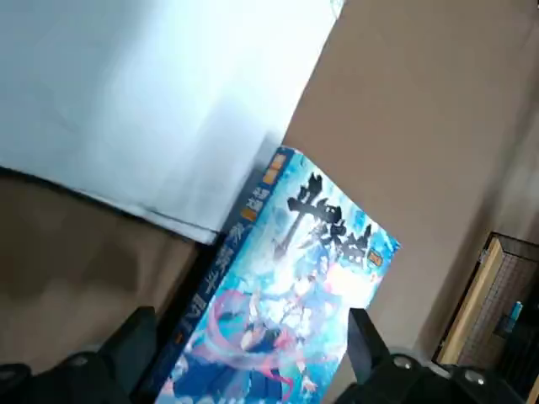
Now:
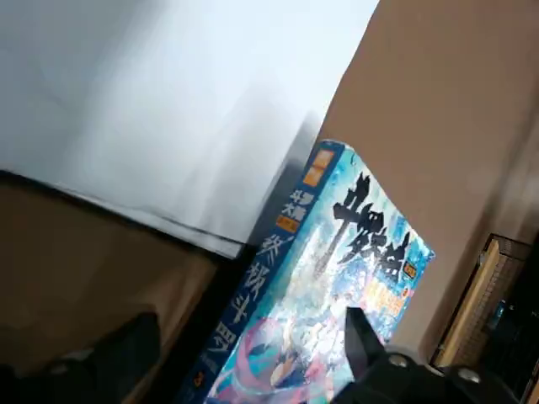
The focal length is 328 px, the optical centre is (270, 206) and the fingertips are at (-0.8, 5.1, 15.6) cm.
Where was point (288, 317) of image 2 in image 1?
[253, 292]
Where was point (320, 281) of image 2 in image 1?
[281, 263]
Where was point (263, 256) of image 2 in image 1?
[229, 240]
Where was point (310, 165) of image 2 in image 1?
[268, 167]
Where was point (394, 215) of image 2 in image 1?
[352, 209]
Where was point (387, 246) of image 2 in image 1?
[348, 235]
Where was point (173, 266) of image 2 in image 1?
[160, 249]
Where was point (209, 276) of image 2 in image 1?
[192, 259]
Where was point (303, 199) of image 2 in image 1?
[261, 195]
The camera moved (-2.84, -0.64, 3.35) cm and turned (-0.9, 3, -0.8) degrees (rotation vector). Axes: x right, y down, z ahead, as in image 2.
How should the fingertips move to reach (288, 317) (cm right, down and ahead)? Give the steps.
Match in image 1: (253, 292)
Lens distortion: small
Without the rotation = (253, 292) rotated by (0.9, -3, 0.8) degrees = (235, 286)
Disparity in x = 235 - 288 = -53 px
Pixels from centre = 235 - 270 = -35 px
Depth = (focal length * move right - pixels from centre * move ahead) / disparity = (328 * (-2.84) - (-35) * 3.35) / (-53) = (-931.52 - (-117.25)) / (-53) = -814.27 / (-53) = 15.4 cm
Right of the camera = (x - centre x) * depth / focal length = (288 - 270) * 15.4 / 328 = 0.8 cm
Down from the camera = (y - centre y) * depth / focal length = (317 - 206) * 15.4 / 328 = 5.2 cm
Offset = (right, down, depth) - fingertips = (0.8, 5.2, 15.4) - (-0.8, 5.1, 15.6) = (1.6, 0.1, -0.2) cm
Between the fingers? yes
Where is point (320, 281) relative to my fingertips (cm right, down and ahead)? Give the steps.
Match in image 1: (281, 263)
Lens distortion: small
Without the rotation = (281, 263) rotated by (0.9, -3, 0.8) degrees = (263, 258)
Disparity in x = 263 - 320 = -57 px
Pixels from centre = 263 - 270 = -7 px
Depth = (focal length * move right - pixels from centre * move ahead) / disparity = (328 * (-2.84) - (-7) * 3.35) / (-57) = (-931.52 - (-23.45)) / (-57) = -908.07 / (-57) = 15.9 cm
Right of the camera = (x - centre x) * depth / focal length = (320 - 270) * 15.9 / 328 = 2.4 cm
Down from the camera = (y - centre y) * depth / focal length = (281 - 206) * 15.9 / 328 = 3.6 cm
Offset = (right, down, depth) - fingertips = (2.4, 3.6, 15.9) - (-0.8, 5.1, 15.6) = (3.2, -1.5, 0.3) cm
Between the fingers? maybe
